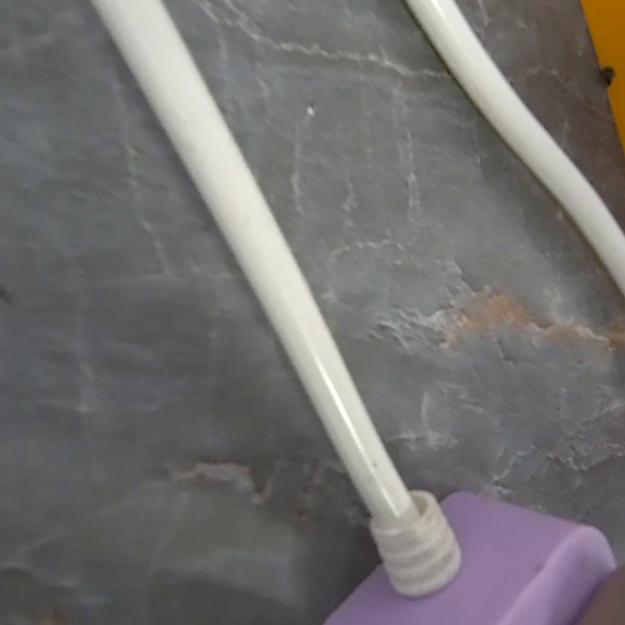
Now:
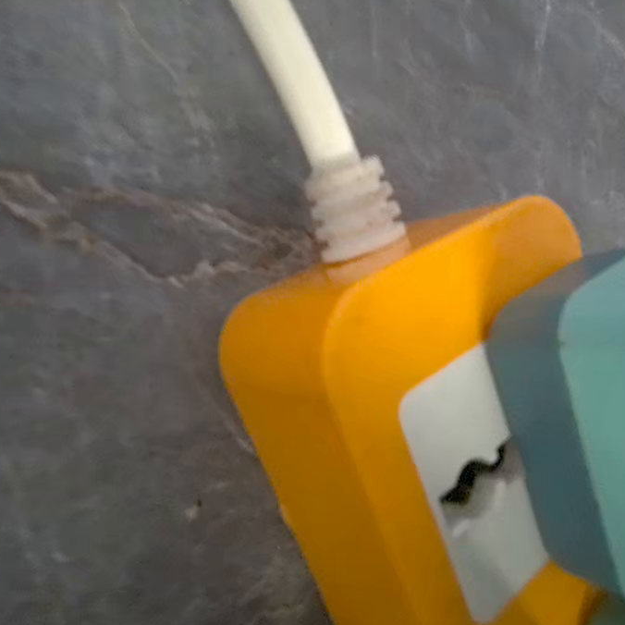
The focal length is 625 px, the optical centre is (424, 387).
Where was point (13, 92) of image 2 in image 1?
out of view
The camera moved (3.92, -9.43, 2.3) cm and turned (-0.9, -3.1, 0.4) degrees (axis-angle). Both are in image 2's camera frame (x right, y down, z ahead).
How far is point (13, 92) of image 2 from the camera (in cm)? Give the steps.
Match in image 1: out of view, so can't triangulate
Depth: about 7.7 cm
